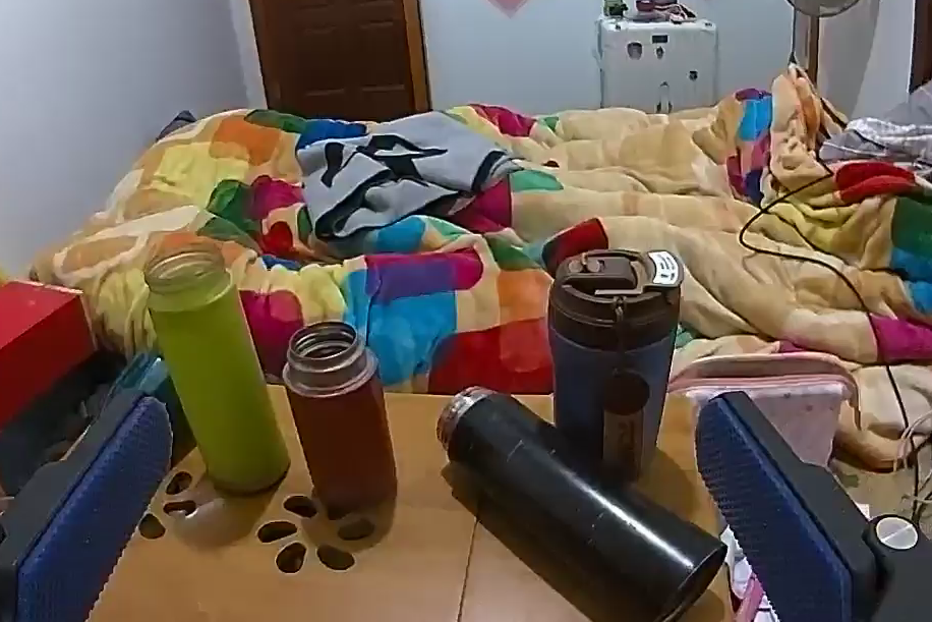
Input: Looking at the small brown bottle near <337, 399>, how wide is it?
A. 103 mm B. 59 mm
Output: B
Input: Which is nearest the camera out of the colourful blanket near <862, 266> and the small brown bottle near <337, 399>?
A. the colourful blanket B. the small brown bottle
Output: B
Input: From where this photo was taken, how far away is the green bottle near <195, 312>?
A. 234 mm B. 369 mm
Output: B
